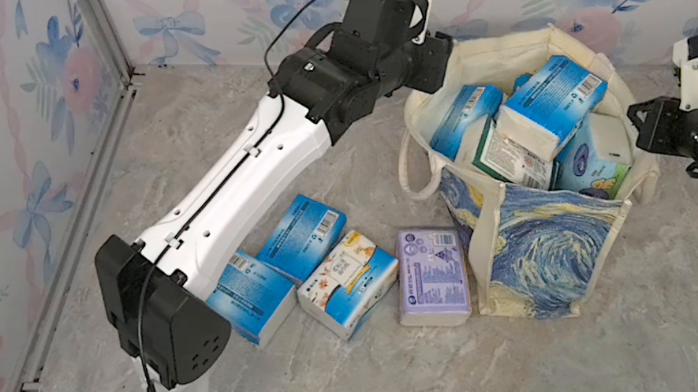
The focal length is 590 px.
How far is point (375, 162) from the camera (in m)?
1.090
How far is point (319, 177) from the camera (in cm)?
106.5
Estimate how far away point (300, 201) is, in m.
0.957
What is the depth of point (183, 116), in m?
1.161
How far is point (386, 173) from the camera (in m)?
1.070
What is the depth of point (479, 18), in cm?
118.0
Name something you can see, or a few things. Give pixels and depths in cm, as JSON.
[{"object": "purple tissue pack", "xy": [431, 254], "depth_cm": 91.1}]
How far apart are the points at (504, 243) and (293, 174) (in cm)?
39.1
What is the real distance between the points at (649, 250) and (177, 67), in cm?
97.9
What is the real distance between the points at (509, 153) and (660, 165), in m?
0.433
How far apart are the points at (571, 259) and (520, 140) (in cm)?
17.8
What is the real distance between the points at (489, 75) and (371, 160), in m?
0.287
